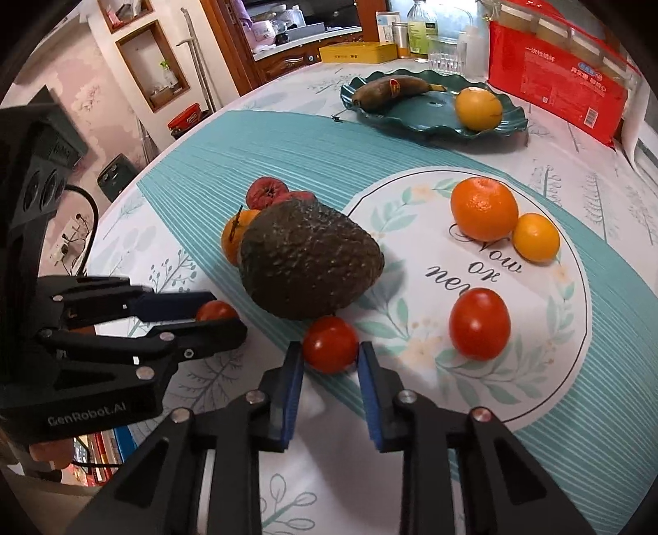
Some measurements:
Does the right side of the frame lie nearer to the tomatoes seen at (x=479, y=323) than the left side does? yes
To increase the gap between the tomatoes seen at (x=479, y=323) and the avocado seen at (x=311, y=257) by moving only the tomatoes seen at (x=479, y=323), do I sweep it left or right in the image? right
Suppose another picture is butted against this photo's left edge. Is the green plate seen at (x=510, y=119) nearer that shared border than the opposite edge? no
